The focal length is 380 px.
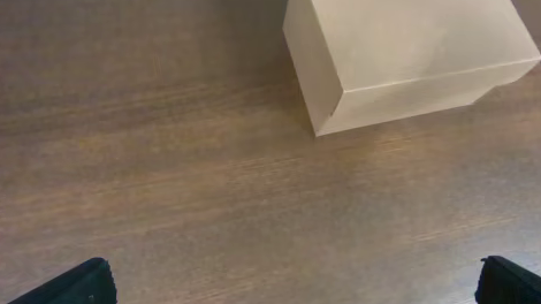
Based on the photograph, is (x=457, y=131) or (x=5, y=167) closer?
(x=5, y=167)

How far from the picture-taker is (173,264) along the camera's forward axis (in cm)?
32.6

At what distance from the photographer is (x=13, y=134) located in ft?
1.148

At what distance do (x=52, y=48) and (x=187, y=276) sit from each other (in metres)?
0.258

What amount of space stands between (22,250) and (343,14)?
1.068 ft

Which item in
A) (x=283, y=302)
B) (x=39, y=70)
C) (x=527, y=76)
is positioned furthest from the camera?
(x=527, y=76)

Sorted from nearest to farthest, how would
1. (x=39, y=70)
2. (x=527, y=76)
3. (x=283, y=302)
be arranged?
(x=283, y=302) < (x=39, y=70) < (x=527, y=76)

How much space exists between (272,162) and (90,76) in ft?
0.641

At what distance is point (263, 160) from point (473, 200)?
0.725 ft

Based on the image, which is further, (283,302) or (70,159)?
(70,159)

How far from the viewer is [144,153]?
1.165 feet

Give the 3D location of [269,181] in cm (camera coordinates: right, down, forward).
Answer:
(0.0, 2.8, 35.7)

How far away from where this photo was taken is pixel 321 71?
0.319 meters

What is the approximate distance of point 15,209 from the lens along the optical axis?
329mm

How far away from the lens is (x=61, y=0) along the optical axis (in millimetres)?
400

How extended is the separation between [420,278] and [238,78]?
0.264 metres

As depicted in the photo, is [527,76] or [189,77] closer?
[189,77]

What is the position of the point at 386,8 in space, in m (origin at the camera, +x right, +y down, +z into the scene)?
(0.099, -0.123, 0.311)

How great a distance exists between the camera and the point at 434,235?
35.4 centimetres

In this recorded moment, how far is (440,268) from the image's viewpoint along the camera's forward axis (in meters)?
0.345

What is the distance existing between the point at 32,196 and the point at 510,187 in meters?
0.461

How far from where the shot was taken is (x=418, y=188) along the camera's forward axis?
36.9 cm

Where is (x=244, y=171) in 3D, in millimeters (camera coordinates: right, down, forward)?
(-24, 18, 359)
